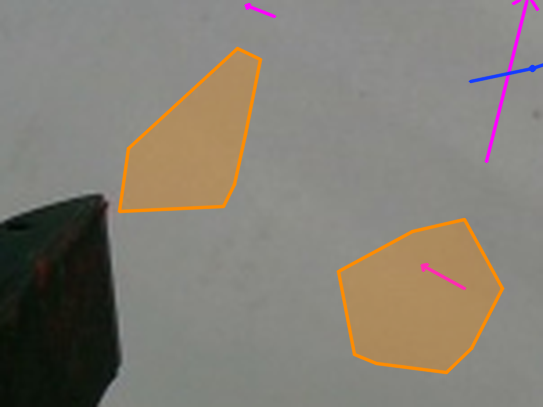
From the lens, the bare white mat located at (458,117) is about 27.0 cm away.
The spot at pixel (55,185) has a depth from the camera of 31.3 cm.
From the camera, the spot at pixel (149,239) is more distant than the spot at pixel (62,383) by 21.1 cm.
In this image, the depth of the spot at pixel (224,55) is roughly 30.0 cm.
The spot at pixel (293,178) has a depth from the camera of 28.5 cm.
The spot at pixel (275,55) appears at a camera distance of 29.4 cm.
